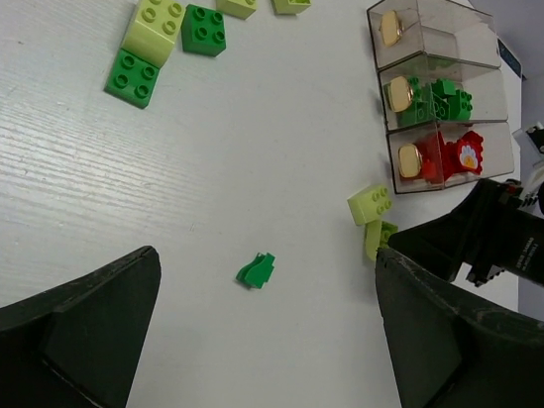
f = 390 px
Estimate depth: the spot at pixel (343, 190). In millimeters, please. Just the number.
433

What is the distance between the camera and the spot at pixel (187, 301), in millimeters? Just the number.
314

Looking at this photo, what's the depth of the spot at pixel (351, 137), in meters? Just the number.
0.448

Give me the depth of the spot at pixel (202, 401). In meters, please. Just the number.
0.314

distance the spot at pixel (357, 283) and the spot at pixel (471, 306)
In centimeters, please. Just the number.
35.7

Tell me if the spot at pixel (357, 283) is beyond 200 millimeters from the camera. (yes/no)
yes

